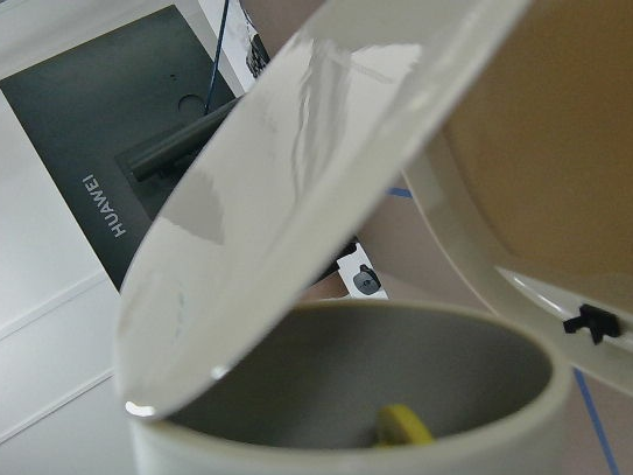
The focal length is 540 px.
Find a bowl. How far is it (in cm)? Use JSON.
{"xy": [313, 175], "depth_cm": 9.3}
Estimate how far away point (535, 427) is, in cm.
8.4
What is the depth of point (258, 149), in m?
0.118
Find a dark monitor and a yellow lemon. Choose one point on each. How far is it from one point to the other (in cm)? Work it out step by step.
Dark monitor: at (103, 175), depth: about 83.9 cm
Yellow lemon: at (402, 425), depth: about 12.7 cm
Gap across the image: about 38.6 cm
Depth gap = 83.9 - 12.7 = 71.2 cm
Straight-line distance = sqrt(gap across the image^2 + depth gap^2) = sqrt(38.6^2 + 71.2^2) = 81.0 cm
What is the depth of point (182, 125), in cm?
87.4
